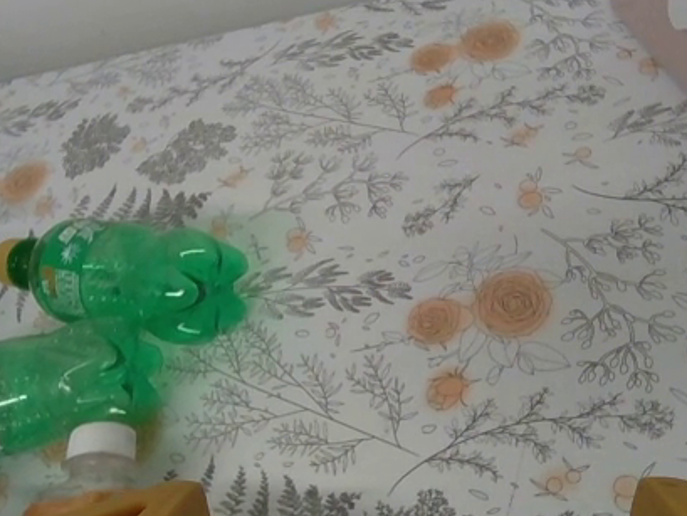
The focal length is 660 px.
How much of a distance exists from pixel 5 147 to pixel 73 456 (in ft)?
1.089

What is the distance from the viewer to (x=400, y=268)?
0.366 metres

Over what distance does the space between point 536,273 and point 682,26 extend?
5.89 inches

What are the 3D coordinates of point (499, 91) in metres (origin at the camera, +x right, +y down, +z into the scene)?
(0.099, -0.105, 0.412)

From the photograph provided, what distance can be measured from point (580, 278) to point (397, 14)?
26.3cm

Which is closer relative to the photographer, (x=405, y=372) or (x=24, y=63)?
(x=405, y=372)

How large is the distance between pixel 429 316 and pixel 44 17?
1.577ft

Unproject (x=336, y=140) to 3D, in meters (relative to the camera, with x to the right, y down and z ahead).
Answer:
(-0.003, -0.077, 0.437)

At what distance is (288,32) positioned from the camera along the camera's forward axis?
0.519 metres

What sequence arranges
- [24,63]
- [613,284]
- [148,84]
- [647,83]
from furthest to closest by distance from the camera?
[24,63] → [148,84] → [647,83] → [613,284]

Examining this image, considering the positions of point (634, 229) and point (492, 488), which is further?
point (634, 229)

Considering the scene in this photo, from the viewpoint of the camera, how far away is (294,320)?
37.1 cm

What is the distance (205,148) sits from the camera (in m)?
0.476

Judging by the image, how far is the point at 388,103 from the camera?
0.440 meters

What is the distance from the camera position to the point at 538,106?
39.5 cm

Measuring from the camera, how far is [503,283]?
0.338 m

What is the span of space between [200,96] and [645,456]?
39.5 centimetres

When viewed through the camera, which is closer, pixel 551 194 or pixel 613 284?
pixel 613 284

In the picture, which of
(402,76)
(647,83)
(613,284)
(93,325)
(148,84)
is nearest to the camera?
(613,284)

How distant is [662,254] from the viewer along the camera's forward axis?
1.034 ft

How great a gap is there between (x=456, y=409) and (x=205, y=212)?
0.218m

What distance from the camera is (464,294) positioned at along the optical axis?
342 millimetres

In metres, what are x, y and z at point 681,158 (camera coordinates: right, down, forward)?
(0.182, -0.054, 0.340)
